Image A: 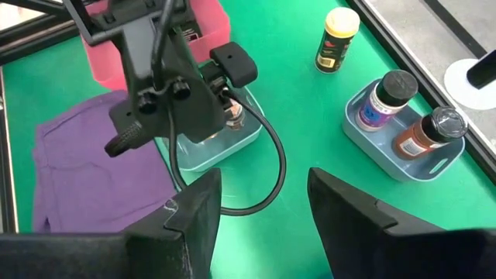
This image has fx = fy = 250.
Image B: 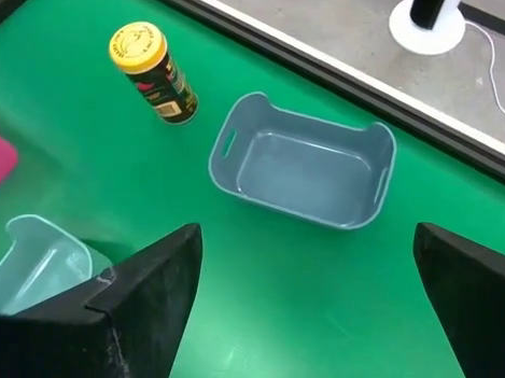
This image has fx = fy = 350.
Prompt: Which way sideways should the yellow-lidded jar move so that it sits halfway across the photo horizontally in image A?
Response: Left

